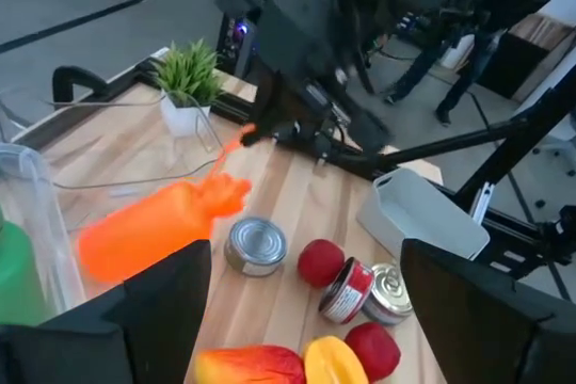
Q1. Does the orange plastic bottle at pixel column 155, row 228 lie on the left-hand or right-hand side of the gripper?
A1. left

Q2. how far forward along the gripper's pointing direction is the orange plastic bottle at pixel column 155, row 228 relative to the finger tips
No need to be exact.
A2. approximately 21 centimetres

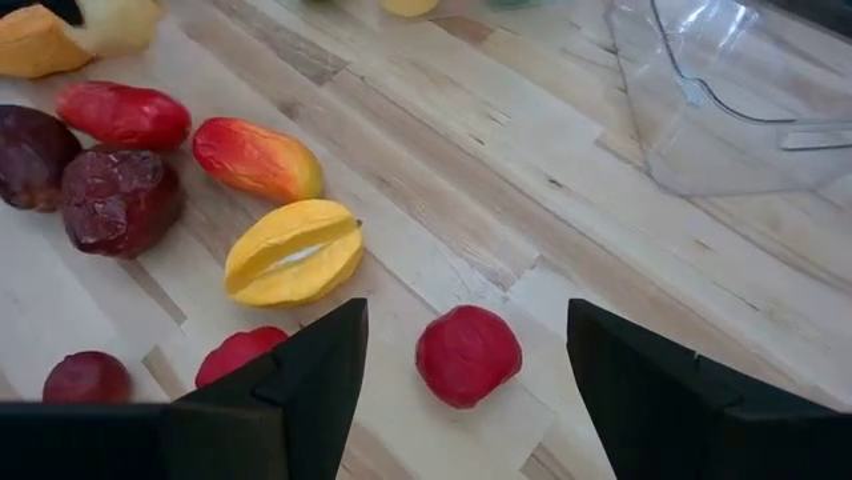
Q3. how far forward along the gripper's pointing direction is the red fruit at pixel column 465, row 354 relative to the finger tips
No need to be exact.
A3. approximately 12 centimetres

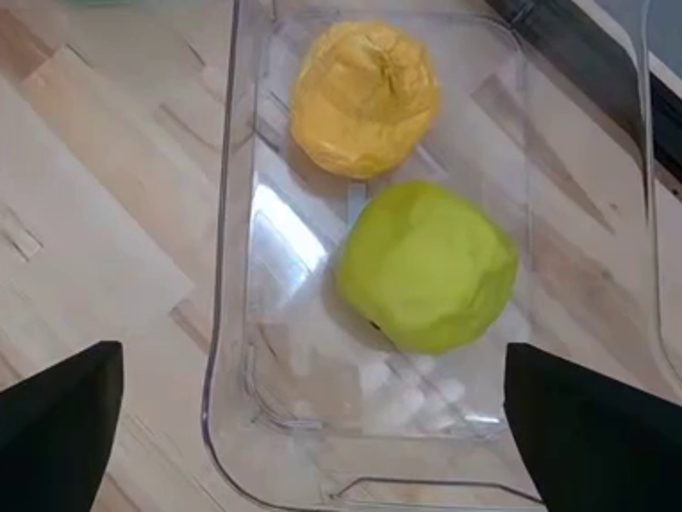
Q4. how far forward along the gripper's pointing direction is the yellow fruit at pixel column 363, row 95 relative to the finger tips
No need to be exact.
A4. approximately 17 centimetres

